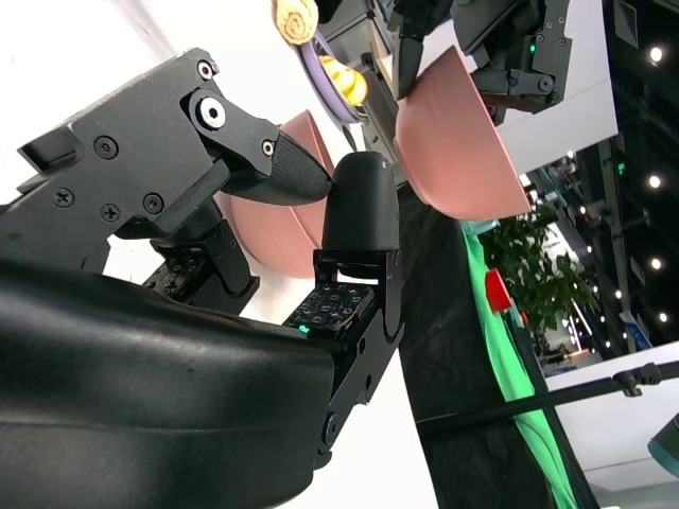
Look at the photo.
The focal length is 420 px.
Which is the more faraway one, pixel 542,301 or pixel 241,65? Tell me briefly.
The farther one is pixel 542,301.
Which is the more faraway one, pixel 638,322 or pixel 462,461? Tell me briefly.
The farther one is pixel 638,322.
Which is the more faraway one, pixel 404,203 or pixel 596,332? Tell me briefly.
The farther one is pixel 596,332.
